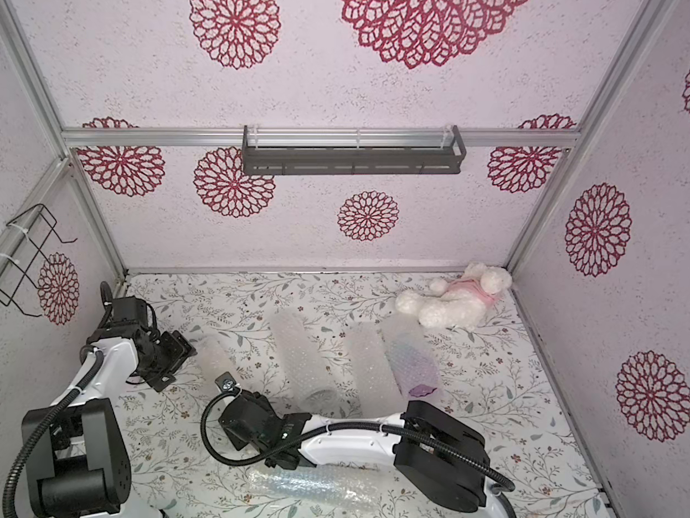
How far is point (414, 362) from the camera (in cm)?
92.9
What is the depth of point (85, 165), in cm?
100.9
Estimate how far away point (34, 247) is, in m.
0.817
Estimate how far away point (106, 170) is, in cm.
102.3
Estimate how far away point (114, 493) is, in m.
0.467
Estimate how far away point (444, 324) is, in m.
0.992
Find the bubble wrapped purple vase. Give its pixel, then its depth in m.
(413, 361), 0.930 m
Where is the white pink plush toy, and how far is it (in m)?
(454, 304), 1.010 m
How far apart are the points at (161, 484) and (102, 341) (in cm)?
37.4
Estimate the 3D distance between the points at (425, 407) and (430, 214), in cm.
75.2
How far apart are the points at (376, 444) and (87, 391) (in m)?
0.370
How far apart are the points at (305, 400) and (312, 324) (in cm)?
27.2
